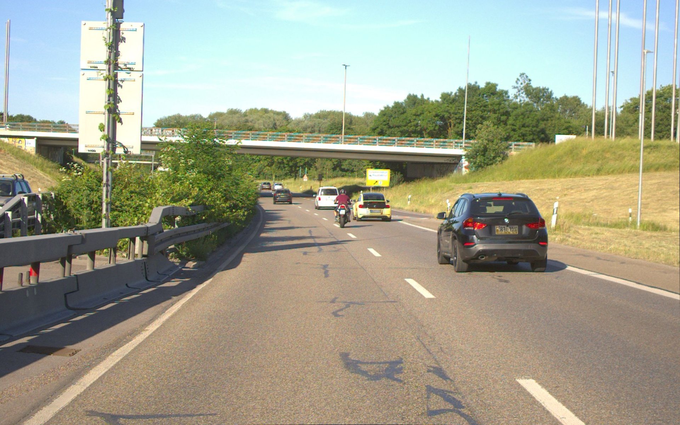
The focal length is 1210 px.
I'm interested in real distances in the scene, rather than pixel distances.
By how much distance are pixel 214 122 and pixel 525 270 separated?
13.5 m

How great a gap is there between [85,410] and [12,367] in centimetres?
186

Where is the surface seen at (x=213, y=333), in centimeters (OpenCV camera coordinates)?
(-132, 133, 1294)

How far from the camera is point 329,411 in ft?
27.6

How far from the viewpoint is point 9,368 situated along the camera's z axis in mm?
9982

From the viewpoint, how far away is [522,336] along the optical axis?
1286 cm

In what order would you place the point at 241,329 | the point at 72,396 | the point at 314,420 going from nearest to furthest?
the point at 314,420, the point at 72,396, the point at 241,329

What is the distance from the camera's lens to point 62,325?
42.8ft

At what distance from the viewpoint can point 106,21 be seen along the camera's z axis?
2558cm

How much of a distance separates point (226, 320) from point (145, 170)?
16.2 m

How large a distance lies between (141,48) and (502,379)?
17.2m

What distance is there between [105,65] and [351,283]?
8425 mm

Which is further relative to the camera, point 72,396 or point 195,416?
point 72,396

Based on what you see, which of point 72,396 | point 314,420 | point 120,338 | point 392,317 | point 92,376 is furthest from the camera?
point 392,317

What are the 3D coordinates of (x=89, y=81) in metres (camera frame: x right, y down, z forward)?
(-5.20, -2.63, 25.35)

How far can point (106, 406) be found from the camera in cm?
857

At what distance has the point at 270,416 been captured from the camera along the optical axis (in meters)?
8.29

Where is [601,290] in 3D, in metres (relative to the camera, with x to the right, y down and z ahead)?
(4.08, 1.27, 18.78)

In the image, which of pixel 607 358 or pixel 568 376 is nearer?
pixel 568 376

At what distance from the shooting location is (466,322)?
14.2 meters

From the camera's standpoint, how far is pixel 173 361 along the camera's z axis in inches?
425

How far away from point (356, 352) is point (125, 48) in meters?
15.4

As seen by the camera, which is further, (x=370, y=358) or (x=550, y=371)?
(x=370, y=358)
